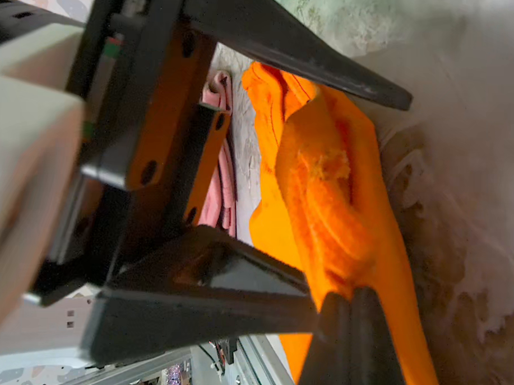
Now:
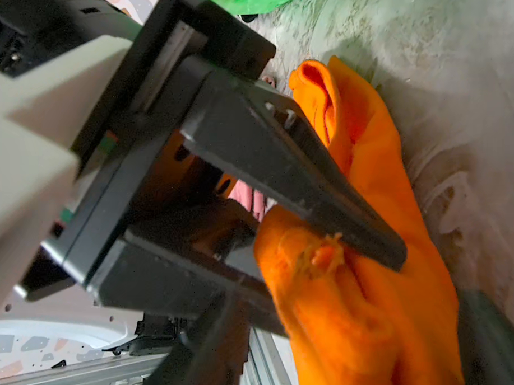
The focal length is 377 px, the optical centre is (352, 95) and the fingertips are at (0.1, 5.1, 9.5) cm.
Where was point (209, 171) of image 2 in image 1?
[176, 195]
